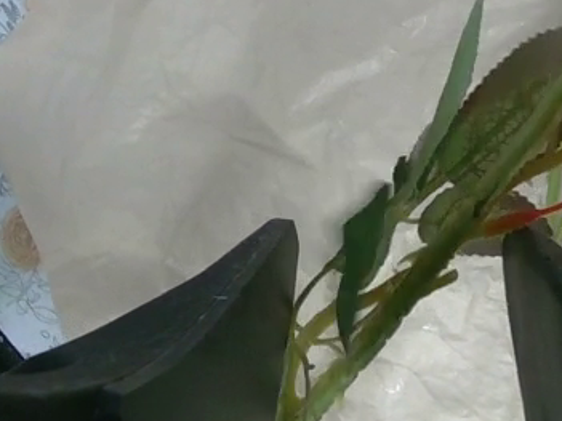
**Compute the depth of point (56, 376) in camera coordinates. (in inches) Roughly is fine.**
3 inches

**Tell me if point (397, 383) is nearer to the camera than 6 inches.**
Nope

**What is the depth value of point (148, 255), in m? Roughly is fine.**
0.39 meters

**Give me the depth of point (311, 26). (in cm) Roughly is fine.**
35 centimeters

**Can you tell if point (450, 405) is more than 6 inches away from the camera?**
Yep

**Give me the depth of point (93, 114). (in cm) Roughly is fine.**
42 centimeters

